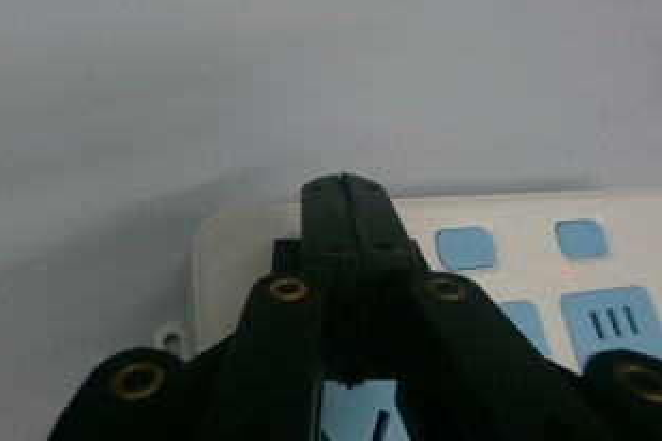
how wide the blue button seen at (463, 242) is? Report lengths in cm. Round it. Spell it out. One centimetre
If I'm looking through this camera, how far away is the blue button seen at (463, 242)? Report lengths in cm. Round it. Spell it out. Thirteen centimetres
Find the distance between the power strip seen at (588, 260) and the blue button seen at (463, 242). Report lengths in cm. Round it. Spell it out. Four centimetres
